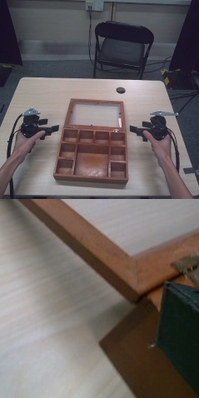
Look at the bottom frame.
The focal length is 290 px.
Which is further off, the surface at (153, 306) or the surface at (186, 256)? The surface at (186, 256)
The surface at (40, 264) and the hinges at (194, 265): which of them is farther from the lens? The surface at (40, 264)
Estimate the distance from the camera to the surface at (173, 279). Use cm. About 14.7 centimetres
